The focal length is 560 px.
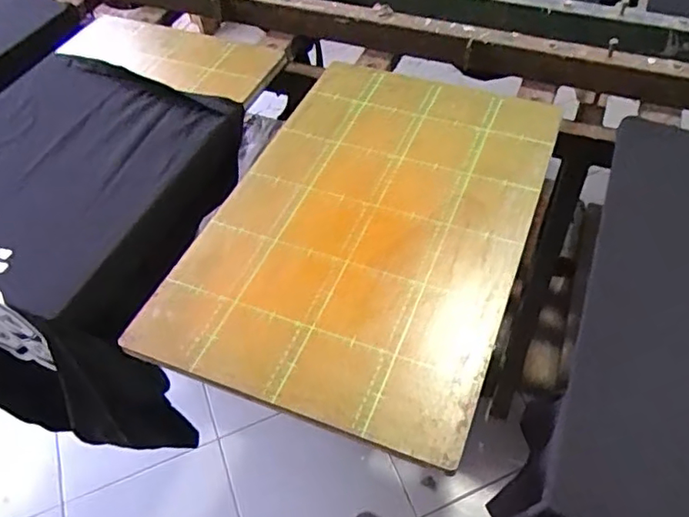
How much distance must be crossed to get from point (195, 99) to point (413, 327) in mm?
497

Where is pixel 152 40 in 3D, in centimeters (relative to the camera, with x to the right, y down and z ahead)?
(-33.5, -38.1, 100.2)

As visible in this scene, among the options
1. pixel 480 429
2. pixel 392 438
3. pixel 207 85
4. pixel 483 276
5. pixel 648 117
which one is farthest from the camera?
pixel 480 429

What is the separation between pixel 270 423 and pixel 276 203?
876 millimetres

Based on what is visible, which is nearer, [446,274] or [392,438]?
[392,438]

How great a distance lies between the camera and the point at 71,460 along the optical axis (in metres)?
1.477

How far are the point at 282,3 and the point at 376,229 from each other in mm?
488

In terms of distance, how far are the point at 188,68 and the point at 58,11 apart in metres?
0.387

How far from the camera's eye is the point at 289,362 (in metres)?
0.620

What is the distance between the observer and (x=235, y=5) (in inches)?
40.41

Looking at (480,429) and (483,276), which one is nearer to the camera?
(483,276)

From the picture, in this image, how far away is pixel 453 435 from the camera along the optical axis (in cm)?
55.7

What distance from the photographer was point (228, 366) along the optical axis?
0.618 m

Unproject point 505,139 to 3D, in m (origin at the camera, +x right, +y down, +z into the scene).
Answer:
(0.232, -0.171, 0.799)

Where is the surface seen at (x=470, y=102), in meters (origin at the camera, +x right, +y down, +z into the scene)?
(0.194, -0.239, 0.852)

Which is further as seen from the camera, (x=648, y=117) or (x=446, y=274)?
(x=648, y=117)

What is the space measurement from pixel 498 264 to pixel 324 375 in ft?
0.815

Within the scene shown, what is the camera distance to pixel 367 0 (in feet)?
3.389

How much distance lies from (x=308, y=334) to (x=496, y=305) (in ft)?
0.719

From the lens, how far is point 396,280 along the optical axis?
0.671 m

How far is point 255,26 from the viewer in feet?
3.565

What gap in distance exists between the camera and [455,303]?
65.3 cm

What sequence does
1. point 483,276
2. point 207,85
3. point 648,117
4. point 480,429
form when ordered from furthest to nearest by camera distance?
point 480,429
point 207,85
point 648,117
point 483,276
